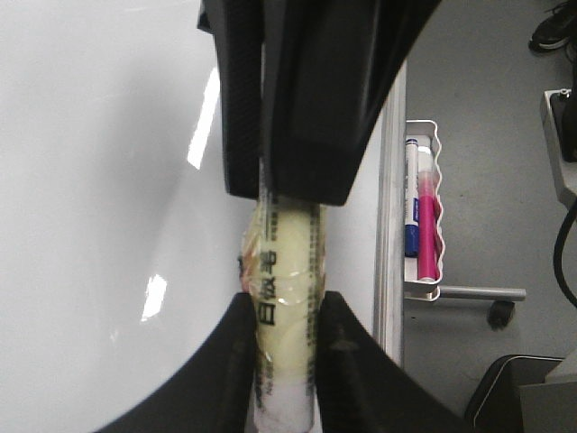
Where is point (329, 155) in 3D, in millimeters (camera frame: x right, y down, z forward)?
(9, -9, 98)

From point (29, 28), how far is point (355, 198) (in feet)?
0.862

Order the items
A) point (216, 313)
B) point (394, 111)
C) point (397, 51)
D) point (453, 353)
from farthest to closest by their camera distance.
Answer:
point (453, 353), point (394, 111), point (216, 313), point (397, 51)

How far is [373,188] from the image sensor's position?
11.39 inches

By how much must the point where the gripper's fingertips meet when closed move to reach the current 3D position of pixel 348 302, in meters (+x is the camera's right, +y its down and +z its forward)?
(0.032, 0.023, 0.124)

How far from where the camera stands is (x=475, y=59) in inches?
56.08

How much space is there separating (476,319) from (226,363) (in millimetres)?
1085

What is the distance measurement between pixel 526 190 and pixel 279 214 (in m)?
1.249

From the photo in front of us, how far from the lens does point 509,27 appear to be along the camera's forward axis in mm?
1463

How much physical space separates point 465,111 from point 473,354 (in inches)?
27.71

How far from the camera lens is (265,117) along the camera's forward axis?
9.9cm

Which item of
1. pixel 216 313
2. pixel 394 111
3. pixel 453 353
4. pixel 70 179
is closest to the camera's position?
pixel 216 313

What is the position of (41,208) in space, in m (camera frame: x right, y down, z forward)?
(-0.152, 0.006, 0.275)

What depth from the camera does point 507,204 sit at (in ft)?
3.834

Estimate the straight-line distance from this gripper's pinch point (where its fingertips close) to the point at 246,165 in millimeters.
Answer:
45

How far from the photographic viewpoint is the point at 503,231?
1.132 metres

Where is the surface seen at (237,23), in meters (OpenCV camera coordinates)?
(-0.014, -0.048, 0.122)

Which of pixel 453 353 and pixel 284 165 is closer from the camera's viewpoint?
pixel 284 165

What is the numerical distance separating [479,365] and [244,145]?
3.403 ft

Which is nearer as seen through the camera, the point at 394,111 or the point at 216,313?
the point at 216,313

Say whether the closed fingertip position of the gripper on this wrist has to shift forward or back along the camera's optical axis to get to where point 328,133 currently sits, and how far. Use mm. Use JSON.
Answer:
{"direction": "back", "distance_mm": 20}

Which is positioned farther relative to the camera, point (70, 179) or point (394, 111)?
point (394, 111)

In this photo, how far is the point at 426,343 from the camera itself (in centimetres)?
103.0

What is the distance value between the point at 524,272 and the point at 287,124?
1.143 m

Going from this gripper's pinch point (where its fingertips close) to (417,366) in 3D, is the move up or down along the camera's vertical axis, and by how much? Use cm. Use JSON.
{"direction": "down", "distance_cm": 34.6}

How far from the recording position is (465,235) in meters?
1.142

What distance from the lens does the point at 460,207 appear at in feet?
3.888
